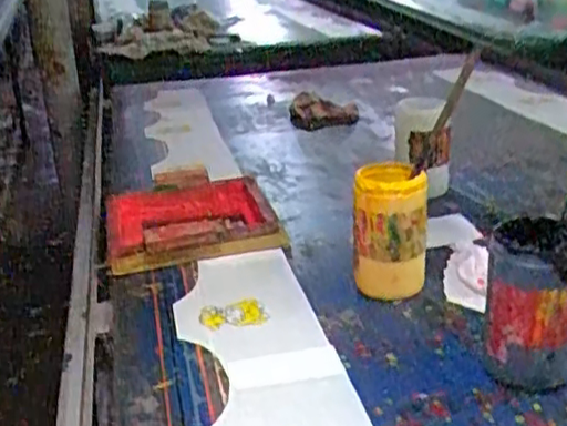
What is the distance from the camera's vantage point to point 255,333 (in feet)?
3.083

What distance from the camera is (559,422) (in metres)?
0.761

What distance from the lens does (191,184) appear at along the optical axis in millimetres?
1449

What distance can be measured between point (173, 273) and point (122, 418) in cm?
29.4

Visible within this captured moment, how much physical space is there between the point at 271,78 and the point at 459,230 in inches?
52.33

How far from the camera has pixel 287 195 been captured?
1.390 meters

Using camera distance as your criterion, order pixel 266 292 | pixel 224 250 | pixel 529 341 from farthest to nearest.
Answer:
pixel 224 250 → pixel 266 292 → pixel 529 341

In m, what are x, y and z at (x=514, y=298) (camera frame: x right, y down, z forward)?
(0.246, 0.092, 0.796)

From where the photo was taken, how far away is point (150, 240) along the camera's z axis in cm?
107.9

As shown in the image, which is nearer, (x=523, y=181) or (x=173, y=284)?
(x=173, y=284)

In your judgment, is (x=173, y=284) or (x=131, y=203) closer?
(x=173, y=284)

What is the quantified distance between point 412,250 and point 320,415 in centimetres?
29.2

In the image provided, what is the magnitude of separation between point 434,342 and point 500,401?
12.6 centimetres

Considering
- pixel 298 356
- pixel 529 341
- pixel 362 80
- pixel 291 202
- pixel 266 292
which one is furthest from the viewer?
pixel 362 80

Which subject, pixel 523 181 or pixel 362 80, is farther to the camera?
pixel 362 80

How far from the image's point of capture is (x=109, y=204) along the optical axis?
1220 mm

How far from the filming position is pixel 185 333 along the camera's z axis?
0.930 meters

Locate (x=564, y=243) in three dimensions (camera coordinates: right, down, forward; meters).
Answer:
(0.286, 0.031, 0.766)

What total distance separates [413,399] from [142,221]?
2.101 ft

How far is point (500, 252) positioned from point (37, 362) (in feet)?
5.230

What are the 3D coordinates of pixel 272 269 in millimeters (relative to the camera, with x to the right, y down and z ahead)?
(-16, 82, 1074)

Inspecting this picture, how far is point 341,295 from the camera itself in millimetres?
1051

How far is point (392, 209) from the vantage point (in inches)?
36.97
